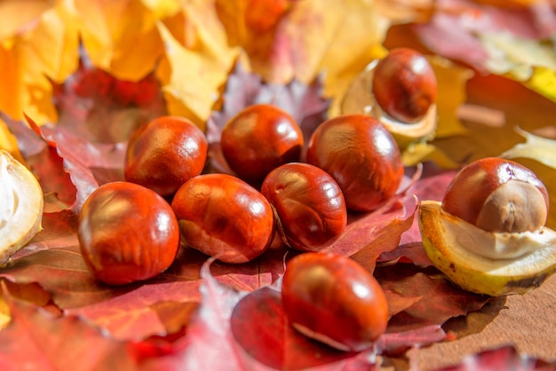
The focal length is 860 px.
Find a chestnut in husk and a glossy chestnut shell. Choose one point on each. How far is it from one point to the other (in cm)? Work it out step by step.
Chestnut in husk: at (404, 84), depth ~ 32.6 cm
Glossy chestnut shell: at (497, 196), depth ~ 26.6 cm
Difference across the image ~ 4.6 cm
Depth difference = 32.6 - 26.6 = 6.0 cm
Total distance = sqrt(difference across the image**2 + depth difference**2) = sqrt(4.6**2 + 6.0**2) = 7.6 cm
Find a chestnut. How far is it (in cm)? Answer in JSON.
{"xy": [334, 301], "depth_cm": 24.0}
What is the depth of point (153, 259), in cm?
25.8
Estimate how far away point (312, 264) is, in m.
0.247
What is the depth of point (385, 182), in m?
0.294
